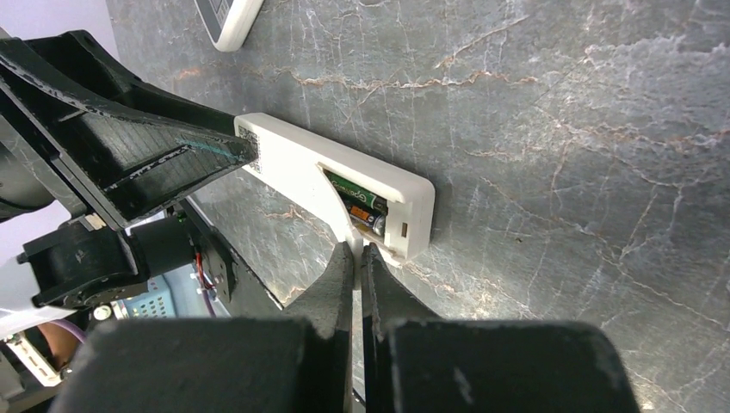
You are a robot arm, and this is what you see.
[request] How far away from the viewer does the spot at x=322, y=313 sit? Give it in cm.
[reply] 7.9 cm.
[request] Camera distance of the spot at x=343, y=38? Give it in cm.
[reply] 16.9 cm.
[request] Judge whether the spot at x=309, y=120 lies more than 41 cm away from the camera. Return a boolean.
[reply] False
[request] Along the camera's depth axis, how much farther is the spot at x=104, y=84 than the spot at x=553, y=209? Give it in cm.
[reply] 10.4 cm.
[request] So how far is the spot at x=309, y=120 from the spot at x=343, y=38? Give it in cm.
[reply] 5.3 cm.
